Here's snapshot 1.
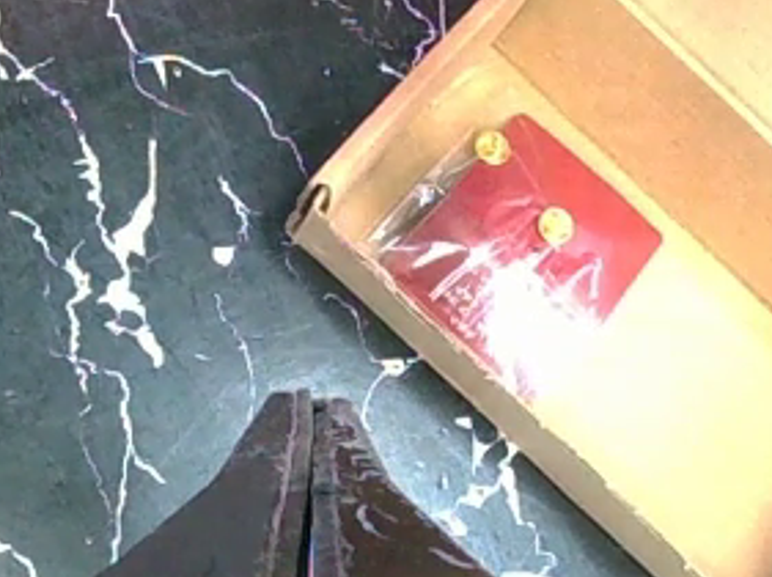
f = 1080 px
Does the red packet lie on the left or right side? right
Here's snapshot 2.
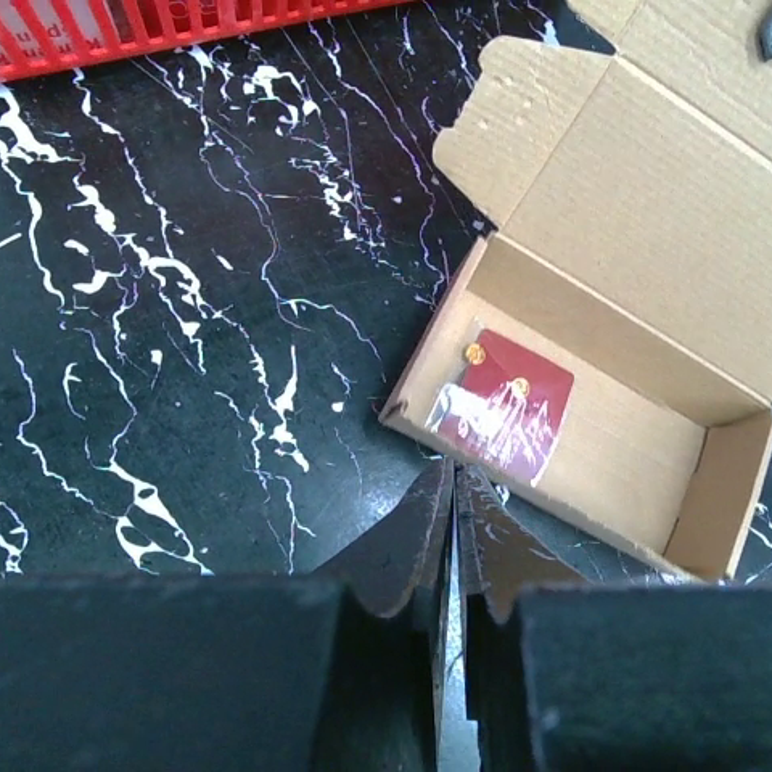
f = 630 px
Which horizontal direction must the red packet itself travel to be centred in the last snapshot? left
